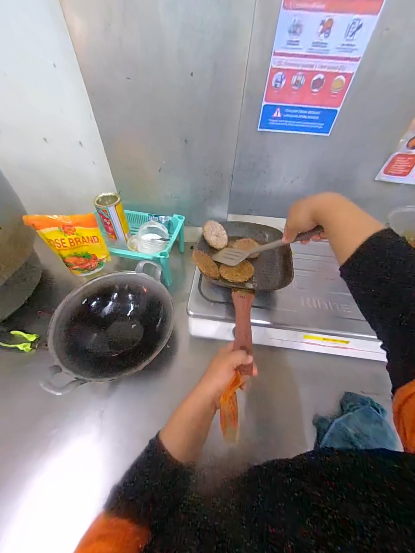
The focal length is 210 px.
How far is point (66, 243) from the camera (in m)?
0.509
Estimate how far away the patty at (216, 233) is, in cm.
59.4
